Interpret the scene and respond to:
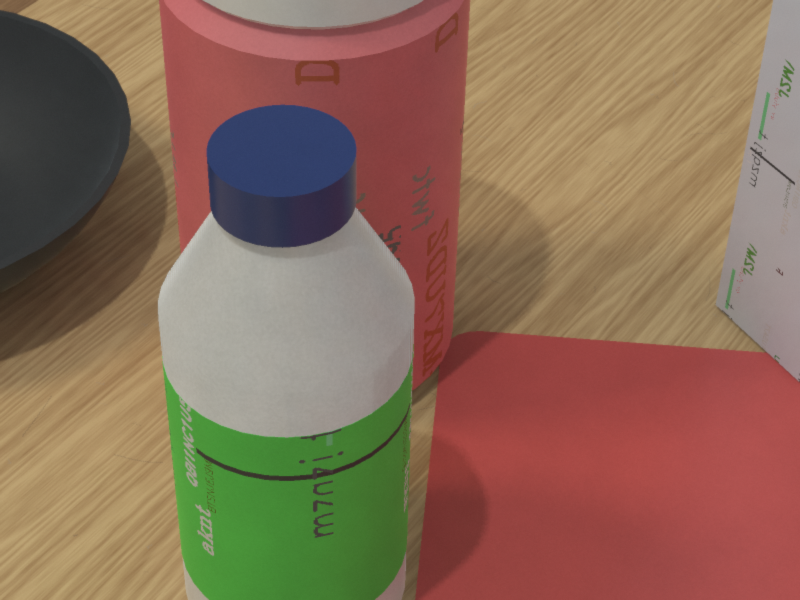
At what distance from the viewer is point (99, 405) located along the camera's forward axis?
1.602 feet

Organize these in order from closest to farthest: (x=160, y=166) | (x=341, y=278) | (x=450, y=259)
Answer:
(x=341, y=278) → (x=450, y=259) → (x=160, y=166)

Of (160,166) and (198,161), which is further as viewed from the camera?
(160,166)

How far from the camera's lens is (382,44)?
402 mm

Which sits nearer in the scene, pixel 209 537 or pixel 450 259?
pixel 209 537

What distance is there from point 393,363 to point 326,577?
0.199 ft

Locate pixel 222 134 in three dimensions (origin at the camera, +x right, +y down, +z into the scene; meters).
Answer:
(-0.036, -0.033, 0.358)

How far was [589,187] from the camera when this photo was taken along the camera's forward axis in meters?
0.562

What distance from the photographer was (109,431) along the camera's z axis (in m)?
0.481

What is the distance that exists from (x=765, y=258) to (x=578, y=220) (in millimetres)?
76

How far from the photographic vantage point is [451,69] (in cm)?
42.5

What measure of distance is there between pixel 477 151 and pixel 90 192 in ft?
0.421

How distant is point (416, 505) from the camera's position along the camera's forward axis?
46.4 cm

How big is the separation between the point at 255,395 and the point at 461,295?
0.552 feet

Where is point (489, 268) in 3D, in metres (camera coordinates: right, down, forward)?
(0.027, -0.009, 0.533)

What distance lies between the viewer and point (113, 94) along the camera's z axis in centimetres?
53.2

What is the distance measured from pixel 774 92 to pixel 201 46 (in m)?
0.153

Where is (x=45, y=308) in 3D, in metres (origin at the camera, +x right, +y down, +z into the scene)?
(-0.103, 0.002, 0.516)

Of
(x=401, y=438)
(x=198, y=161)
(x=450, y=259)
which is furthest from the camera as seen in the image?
(x=450, y=259)

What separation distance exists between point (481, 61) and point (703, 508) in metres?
0.208

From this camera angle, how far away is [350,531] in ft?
1.306

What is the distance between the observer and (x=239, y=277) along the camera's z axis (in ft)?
1.176
